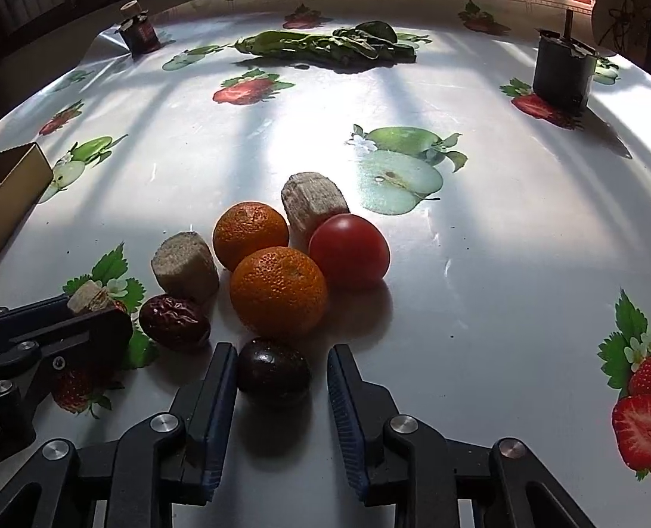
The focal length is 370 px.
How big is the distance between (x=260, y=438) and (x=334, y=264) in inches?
2.76

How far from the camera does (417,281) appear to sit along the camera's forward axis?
0.505 feet

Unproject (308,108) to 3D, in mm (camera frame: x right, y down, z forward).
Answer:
(-11, -118, 260)

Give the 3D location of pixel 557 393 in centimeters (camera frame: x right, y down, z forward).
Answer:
(9.1, 4.9, 11.5)

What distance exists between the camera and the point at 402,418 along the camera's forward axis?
8.2cm

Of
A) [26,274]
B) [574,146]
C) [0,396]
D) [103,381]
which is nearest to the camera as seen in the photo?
[0,396]

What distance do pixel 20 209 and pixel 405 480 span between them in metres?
0.307

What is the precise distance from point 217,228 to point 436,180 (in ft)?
0.400

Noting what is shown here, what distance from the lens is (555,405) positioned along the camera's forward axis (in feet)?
0.366

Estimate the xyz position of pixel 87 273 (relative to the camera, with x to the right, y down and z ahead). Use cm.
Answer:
(-13.0, 0.6, 17.0)

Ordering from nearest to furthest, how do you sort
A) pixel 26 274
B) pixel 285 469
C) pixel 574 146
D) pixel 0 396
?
pixel 0 396 → pixel 285 469 → pixel 26 274 → pixel 574 146

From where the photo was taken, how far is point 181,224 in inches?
7.37

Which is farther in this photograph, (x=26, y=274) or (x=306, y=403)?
(x=26, y=274)

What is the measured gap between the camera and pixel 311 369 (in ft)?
0.433

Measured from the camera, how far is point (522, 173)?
0.645ft

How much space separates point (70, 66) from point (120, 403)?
1.738 m

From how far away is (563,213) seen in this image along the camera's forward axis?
0.173m

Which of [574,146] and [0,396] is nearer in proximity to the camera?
[0,396]

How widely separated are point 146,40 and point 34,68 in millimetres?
1351

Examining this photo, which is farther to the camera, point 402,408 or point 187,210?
point 187,210

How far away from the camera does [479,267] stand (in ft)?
0.511

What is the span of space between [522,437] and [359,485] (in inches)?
2.91

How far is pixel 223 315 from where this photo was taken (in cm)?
15.0
